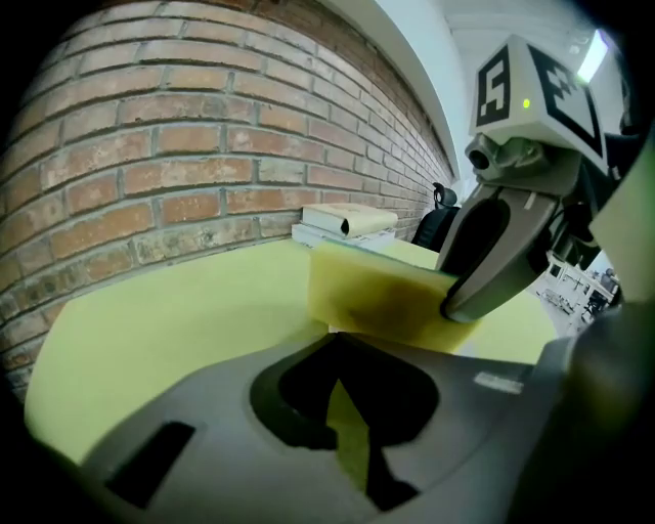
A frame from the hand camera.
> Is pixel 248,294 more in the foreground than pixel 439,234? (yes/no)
Yes
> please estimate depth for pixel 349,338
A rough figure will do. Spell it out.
Ten centimetres
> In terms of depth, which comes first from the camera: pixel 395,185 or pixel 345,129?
Pixel 345,129
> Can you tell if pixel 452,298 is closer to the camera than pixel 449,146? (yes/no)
Yes
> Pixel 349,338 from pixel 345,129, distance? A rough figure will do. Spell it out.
Fifty centimetres
